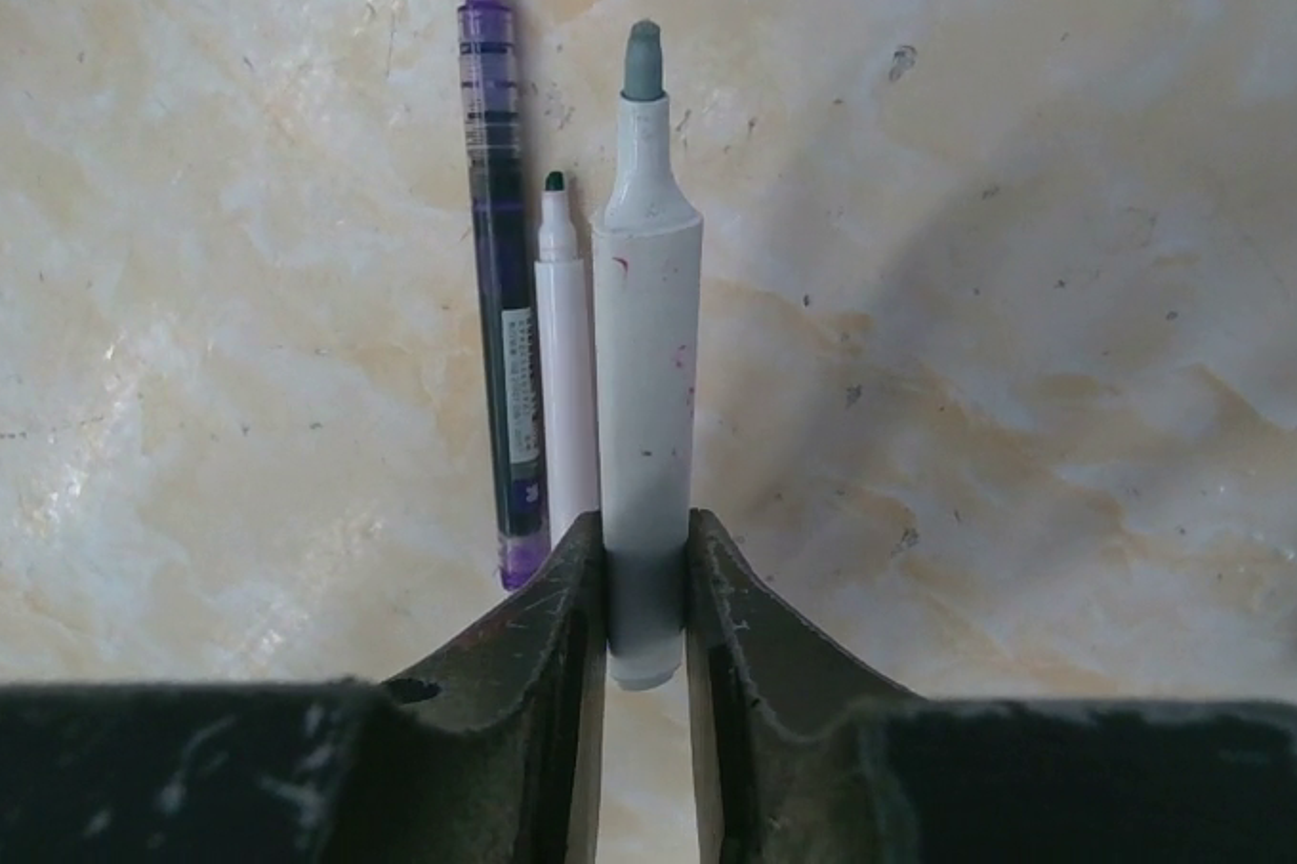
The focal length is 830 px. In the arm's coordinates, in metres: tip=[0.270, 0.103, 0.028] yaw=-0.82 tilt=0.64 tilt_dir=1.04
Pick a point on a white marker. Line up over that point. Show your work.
White marker: at (645, 226)
Going straight down, the gripper lands at: (668, 494)
Error right in the picture ≈ 0.010 m (as if seen from straight overhead; perspective puts the point's pixel left of the landing spot)
Error up in the picture ≈ 0.055 m
Picture right, in the arm's axes = (cos(yaw), sin(yaw)) = (cos(-0.82), sin(-0.82)) = (0.682, -0.731)
Picture up, in the arm's axes = (-sin(yaw), cos(yaw)) = (0.731, 0.682)
Move = error right × picture right + error up × picture up = 0.010 × (0.682, -0.731) + 0.055 × (0.731, 0.682) = (0.047, 0.030) m
Goal = tip + move = (0.270, 0.103) + (0.047, 0.030) = (0.317, 0.133) m
Distance to move = √(0.047² + 0.030²) = 0.056 m
Lined up already (within 0.02 m)? 0.056 ≥ 0.02, so no
